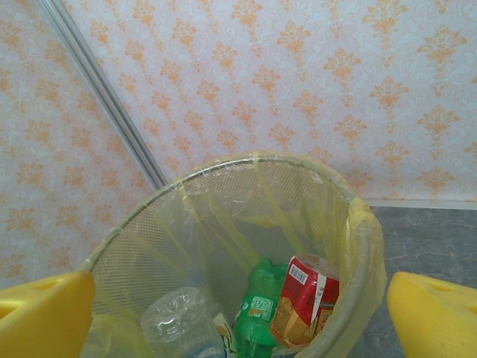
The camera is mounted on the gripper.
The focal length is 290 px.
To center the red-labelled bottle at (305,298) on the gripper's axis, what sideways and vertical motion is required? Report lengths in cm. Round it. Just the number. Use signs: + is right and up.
[+7, -17]
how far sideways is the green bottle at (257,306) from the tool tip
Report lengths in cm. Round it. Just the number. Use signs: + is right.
+2
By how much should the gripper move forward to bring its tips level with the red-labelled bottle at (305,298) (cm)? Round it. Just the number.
14
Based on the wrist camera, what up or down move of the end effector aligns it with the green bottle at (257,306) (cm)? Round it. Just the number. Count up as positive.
-23
